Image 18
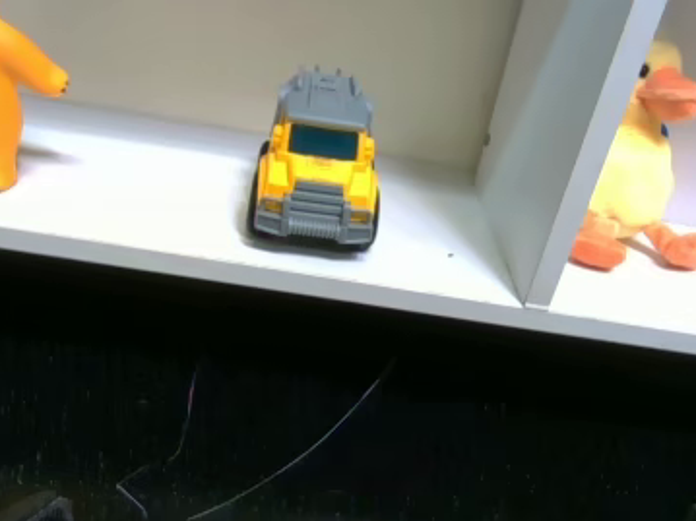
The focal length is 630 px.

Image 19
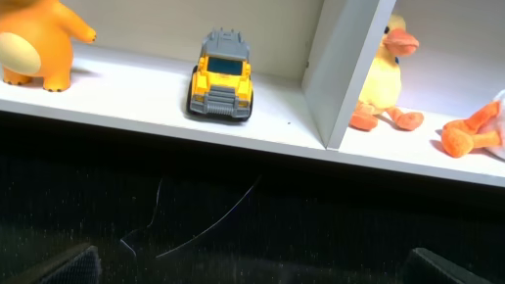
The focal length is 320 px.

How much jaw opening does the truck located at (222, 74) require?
2.3 in
